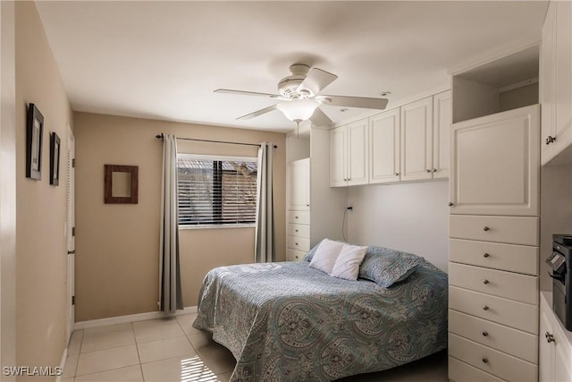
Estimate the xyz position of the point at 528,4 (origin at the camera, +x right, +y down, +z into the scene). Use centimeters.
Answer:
(125, -96, 183)

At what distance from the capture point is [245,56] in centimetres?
248

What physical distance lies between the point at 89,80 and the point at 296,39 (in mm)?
1907

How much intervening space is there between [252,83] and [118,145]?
2.10m

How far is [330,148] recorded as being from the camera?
183 inches

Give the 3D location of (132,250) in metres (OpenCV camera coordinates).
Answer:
(-1.85, 0.72, 4.28)

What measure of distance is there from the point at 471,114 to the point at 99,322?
437 centimetres

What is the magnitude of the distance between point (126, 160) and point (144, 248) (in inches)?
42.6

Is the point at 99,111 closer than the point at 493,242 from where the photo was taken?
No

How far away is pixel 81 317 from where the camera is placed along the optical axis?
402 cm

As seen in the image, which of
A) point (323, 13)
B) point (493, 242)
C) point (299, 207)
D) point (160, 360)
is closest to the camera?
point (323, 13)

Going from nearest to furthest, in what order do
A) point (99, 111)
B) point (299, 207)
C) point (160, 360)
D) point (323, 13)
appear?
point (323, 13), point (160, 360), point (99, 111), point (299, 207)

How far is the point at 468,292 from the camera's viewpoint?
8.53 ft

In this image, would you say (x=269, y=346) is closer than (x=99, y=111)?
Yes

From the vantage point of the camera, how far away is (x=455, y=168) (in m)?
2.71

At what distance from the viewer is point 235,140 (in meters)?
4.88

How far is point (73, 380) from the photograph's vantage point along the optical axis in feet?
9.30

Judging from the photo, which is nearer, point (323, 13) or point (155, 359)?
point (323, 13)

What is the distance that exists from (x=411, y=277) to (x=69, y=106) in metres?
3.72

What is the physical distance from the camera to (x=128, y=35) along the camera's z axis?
2.18 meters

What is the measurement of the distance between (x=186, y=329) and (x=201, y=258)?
0.95m

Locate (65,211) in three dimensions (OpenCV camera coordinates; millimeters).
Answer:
(-1985, 185, 3199)

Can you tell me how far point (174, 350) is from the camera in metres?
3.45
